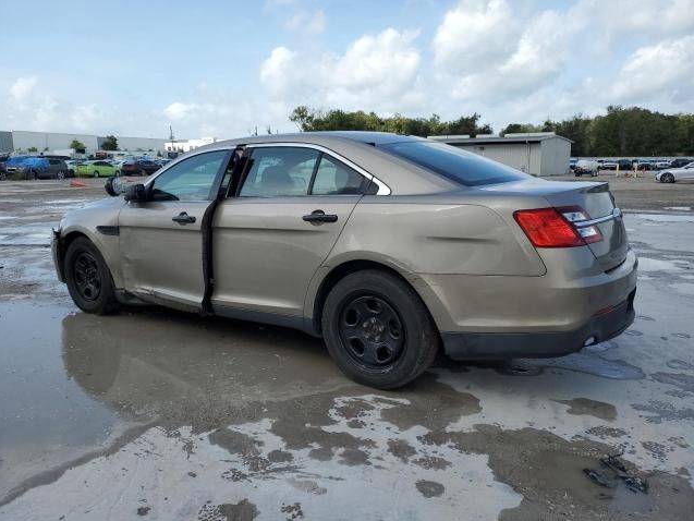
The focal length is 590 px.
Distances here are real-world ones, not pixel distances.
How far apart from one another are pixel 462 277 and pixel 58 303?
176 inches

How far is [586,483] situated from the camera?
2.72 metres

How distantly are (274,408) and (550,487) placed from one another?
162 centimetres

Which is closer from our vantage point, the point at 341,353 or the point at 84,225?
the point at 341,353

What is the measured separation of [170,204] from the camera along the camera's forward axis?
478cm

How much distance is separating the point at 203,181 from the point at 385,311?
6.34ft

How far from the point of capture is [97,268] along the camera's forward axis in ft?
17.7

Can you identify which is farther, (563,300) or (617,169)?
(617,169)

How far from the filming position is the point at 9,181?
4151 cm

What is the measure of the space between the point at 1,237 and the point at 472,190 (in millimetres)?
10580

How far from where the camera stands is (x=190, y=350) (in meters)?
4.58

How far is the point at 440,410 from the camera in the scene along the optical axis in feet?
11.5

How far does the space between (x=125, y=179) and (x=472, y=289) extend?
42.5m

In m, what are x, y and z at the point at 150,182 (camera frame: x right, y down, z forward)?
(-1.66, -0.66, 5.03)

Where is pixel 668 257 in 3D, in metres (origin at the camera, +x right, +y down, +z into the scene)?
(4.46, -0.04, 8.25)

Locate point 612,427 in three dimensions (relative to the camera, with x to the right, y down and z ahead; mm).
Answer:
(1457, 917, 3261)

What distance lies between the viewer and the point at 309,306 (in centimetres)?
396

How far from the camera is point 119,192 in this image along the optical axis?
18.1 feet

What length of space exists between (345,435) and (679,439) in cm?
175

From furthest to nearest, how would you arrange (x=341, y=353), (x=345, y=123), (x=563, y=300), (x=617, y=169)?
(x=345, y=123) → (x=617, y=169) → (x=341, y=353) → (x=563, y=300)

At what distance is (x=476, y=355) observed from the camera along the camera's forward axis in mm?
3407

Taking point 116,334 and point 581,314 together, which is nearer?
point 581,314

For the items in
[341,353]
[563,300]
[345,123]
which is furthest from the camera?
[345,123]
